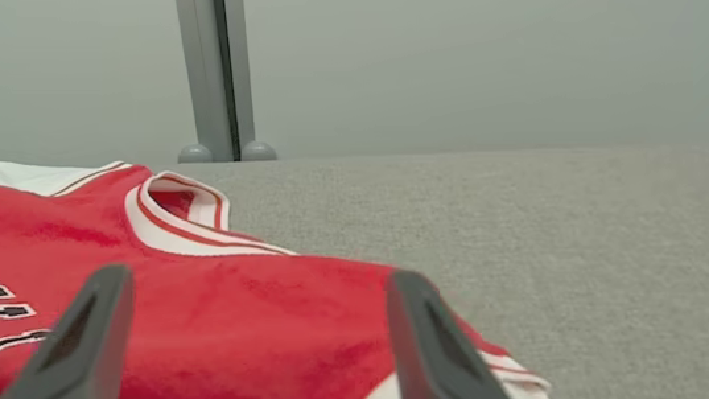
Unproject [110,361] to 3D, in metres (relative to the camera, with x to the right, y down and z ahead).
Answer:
(-0.035, 0.023, 0.088)

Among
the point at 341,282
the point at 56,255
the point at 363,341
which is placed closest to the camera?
the point at 363,341

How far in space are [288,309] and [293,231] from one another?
10.6 cm

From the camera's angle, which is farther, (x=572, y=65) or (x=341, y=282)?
(x=572, y=65)

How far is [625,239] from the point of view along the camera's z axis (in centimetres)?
31.9

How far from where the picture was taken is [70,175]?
0.390 meters

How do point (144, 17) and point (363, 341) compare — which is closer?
point (363, 341)

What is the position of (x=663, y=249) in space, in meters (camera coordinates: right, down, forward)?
(0.139, 0.023, 0.313)

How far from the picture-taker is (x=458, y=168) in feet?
1.318

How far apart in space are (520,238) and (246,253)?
142 mm

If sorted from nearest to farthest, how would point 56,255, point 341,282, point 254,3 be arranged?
point 341,282 → point 56,255 → point 254,3

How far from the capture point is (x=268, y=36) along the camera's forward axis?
2.133ft

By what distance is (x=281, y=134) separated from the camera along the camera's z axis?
2.306ft

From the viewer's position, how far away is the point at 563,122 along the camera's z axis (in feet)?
2.289

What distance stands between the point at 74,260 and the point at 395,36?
1.501 ft

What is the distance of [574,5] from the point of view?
642mm

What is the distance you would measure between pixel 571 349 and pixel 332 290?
0.311 feet

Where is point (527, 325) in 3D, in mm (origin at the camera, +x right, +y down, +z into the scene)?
(67, 50, 261)

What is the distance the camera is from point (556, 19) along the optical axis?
2.125 feet

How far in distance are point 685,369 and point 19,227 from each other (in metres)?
0.283

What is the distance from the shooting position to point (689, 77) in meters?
0.677

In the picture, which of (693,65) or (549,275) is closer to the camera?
(549,275)

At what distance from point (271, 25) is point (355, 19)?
82 mm
